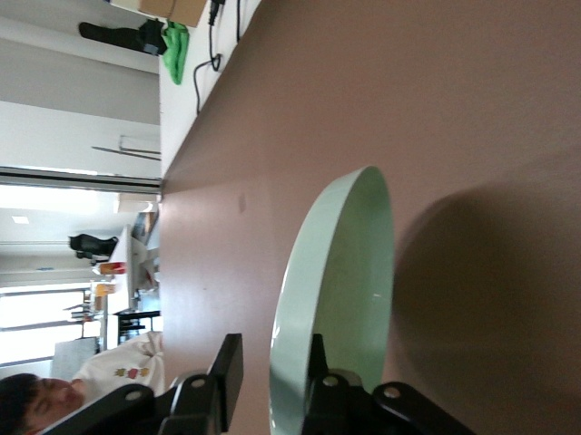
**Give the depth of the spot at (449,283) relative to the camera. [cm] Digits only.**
23.5

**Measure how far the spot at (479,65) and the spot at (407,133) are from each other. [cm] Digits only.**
6.6

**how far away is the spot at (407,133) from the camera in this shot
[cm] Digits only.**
27.1

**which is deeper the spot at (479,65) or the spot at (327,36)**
spot at (327,36)

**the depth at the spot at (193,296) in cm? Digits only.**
78.7

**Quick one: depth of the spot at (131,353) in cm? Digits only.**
145.4

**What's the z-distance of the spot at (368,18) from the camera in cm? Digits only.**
31.2

